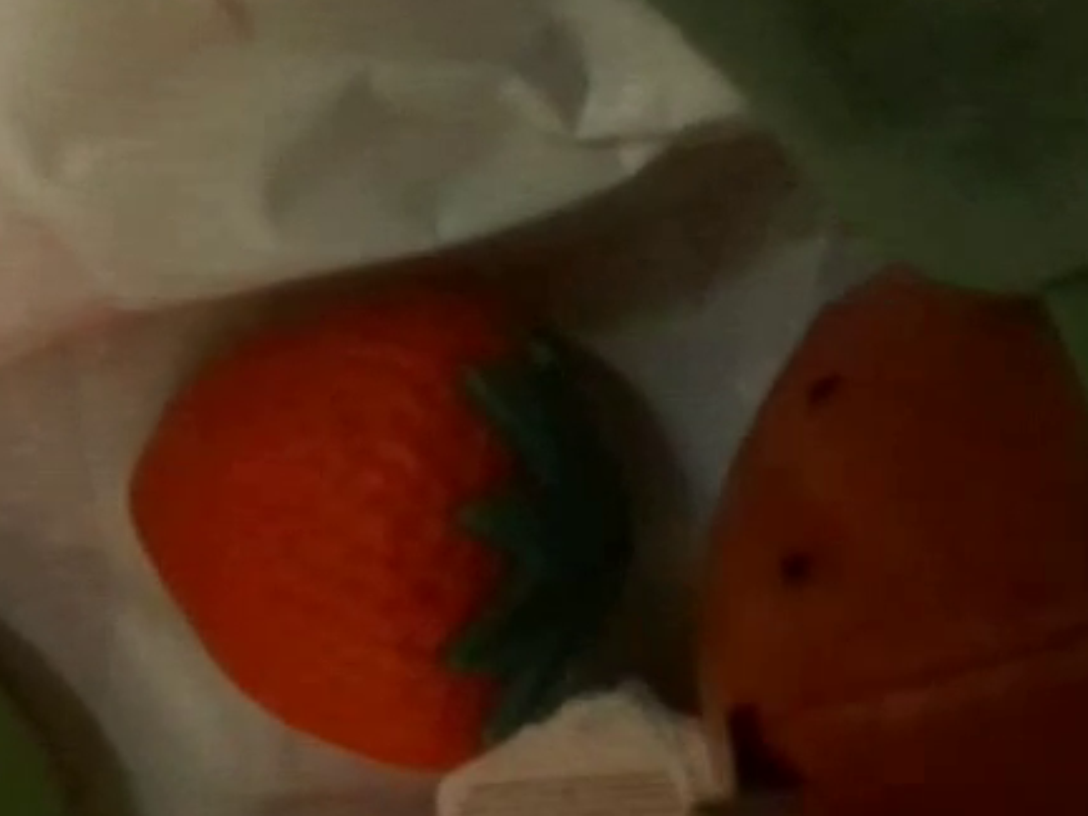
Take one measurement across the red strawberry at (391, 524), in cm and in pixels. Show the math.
Real size ≈ 4.5 cm
Edge pixels: (200, 636), (596, 405)
Size in the image = sqrt((596 - 200)^2 + (636 - 405)^2) = 458 px
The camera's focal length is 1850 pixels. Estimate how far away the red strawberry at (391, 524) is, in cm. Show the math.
Distance from the camera = focal length * real size / size in the image = 1850 * 4.5 / 458 = 18.2 cm
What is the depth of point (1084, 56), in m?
0.12
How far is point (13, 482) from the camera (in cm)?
20.2
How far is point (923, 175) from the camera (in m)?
0.12
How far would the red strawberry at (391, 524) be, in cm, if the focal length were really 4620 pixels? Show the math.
Distance from the camera = focal length * real size / size in the image = 4620 * 4.5 / 458 = 45.4 cm
